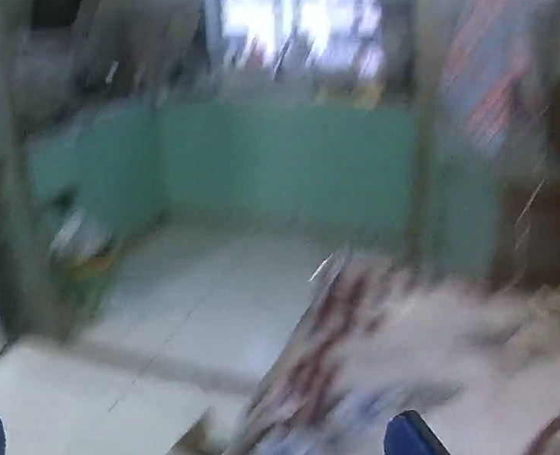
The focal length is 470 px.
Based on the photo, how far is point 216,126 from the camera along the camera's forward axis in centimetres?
268.6

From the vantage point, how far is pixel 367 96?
2.556 m

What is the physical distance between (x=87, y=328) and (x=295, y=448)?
5.442 feet

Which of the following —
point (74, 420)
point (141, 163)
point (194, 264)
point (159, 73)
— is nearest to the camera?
point (74, 420)

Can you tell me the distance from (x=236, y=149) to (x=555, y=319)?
230.6cm

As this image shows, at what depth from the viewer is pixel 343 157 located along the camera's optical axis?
2563 millimetres

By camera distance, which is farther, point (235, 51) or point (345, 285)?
point (235, 51)

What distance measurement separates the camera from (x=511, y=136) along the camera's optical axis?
94.9cm

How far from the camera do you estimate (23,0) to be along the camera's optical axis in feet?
6.440

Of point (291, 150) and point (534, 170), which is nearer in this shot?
point (534, 170)

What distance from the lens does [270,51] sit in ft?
10.092

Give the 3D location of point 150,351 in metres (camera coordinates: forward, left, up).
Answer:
(1.679, 0.480, -0.462)

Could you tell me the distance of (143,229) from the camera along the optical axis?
2712mm

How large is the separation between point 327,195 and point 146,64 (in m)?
1.533

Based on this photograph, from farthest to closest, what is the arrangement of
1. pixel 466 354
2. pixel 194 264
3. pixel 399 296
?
1. pixel 194 264
2. pixel 399 296
3. pixel 466 354

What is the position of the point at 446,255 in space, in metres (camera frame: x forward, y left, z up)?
(1.209, -0.447, -0.063)

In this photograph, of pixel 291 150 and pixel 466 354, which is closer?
pixel 466 354

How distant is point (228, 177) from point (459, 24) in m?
2.005

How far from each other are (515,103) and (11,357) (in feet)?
6.166

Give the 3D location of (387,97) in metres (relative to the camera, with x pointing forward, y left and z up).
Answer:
(2.545, -0.619, 0.729)

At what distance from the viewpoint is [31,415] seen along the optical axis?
131.5 cm

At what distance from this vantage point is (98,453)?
1.193 m

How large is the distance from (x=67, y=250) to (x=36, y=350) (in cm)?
43.4
